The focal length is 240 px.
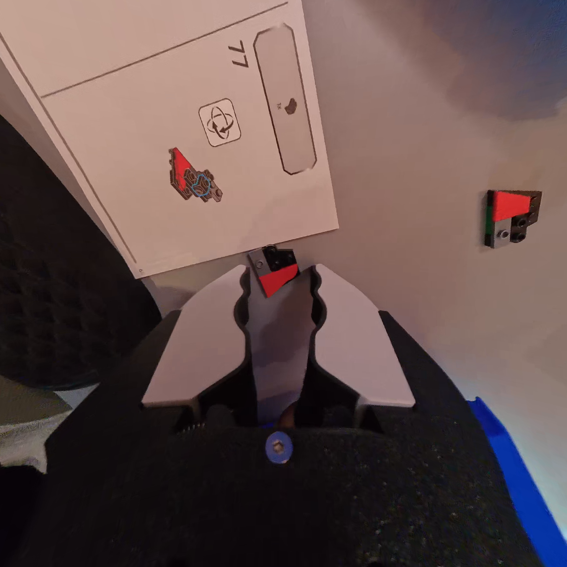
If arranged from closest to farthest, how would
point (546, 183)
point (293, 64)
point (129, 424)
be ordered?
point (129, 424)
point (293, 64)
point (546, 183)

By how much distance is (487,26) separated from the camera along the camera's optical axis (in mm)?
97

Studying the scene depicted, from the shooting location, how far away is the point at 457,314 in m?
0.160

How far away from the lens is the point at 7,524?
16.5 centimetres

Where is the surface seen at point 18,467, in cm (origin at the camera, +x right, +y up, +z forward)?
(-22.4, -15.6, 20.1)

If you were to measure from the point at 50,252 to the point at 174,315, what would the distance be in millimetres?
90

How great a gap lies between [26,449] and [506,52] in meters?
0.456

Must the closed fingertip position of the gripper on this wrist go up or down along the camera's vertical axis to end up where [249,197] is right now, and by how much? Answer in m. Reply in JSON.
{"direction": "up", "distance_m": 0.037}

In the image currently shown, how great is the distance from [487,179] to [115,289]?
211 mm

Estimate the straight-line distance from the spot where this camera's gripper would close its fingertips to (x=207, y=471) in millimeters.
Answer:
109

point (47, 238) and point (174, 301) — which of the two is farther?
point (174, 301)

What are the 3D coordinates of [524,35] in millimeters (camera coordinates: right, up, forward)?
(99, 102, 98)

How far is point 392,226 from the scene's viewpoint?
0.134 metres

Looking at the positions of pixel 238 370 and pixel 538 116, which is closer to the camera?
pixel 238 370

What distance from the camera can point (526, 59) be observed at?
0.332 feet

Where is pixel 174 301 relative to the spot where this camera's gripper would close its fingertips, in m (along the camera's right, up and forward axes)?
(-0.071, -0.022, 0.014)

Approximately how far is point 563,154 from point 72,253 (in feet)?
0.828

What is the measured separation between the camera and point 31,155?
117mm

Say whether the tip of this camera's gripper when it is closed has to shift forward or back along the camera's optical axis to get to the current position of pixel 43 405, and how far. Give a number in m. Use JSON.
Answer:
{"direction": "forward", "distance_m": 0.104}

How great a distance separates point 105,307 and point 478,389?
276mm

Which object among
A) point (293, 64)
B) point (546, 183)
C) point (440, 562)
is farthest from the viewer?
point (546, 183)

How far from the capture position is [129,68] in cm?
10.3

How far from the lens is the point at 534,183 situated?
12.3cm

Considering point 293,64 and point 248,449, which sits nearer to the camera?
point 248,449

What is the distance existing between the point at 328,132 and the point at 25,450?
0.384m

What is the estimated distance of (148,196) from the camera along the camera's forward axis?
12.7 centimetres

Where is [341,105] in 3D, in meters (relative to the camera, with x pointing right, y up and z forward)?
(0.027, 0.081, 0.109)
